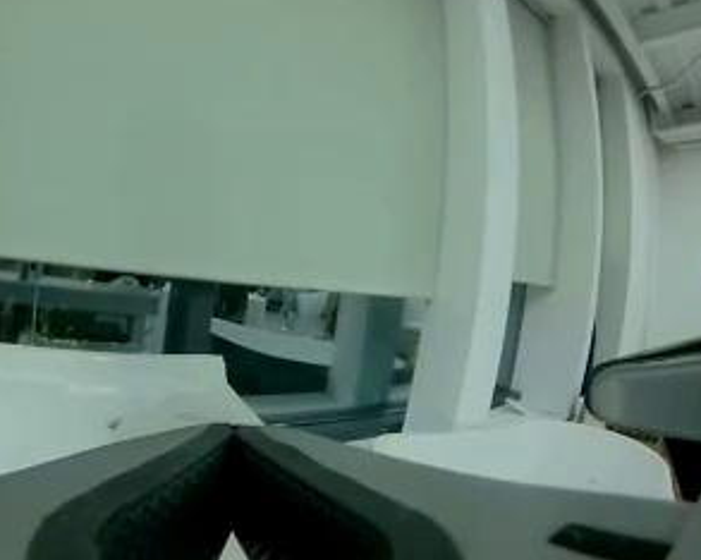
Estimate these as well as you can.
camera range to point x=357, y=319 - 152 cm
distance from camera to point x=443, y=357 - 122 cm
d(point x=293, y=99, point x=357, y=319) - 92 cm
